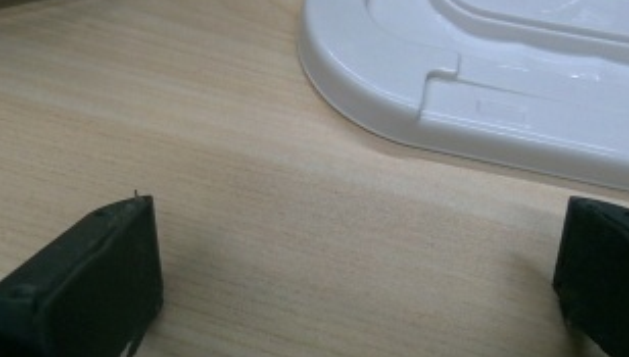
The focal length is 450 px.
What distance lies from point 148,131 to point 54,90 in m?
0.033

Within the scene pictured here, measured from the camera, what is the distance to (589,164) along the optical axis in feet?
0.345

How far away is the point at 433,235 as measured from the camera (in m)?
0.104

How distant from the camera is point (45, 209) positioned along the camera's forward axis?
0.355ft

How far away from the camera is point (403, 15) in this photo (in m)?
0.130

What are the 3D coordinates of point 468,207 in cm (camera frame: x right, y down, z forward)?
(3.7, 0.7, 10.7)

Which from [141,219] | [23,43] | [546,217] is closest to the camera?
[141,219]

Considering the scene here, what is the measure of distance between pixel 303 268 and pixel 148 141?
54 mm

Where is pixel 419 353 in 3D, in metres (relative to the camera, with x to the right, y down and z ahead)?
(0.022, 0.036, 0.091)

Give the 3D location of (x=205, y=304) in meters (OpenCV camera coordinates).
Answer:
(-0.024, 0.028, 0.096)

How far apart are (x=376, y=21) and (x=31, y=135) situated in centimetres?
9.7

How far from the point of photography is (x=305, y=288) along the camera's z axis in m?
0.098

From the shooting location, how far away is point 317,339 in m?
0.093

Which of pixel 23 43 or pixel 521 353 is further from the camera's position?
pixel 23 43

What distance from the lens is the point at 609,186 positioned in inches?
4.26

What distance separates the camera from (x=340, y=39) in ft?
0.382

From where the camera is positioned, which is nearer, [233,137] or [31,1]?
[233,137]

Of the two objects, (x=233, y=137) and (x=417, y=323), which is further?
(x=233, y=137)

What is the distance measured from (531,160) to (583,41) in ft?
0.132

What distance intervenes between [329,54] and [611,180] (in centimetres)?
7.6

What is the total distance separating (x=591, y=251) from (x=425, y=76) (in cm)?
5.6

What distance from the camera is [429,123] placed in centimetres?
10.8

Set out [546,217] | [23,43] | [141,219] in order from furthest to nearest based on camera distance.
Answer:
[23,43] → [546,217] → [141,219]
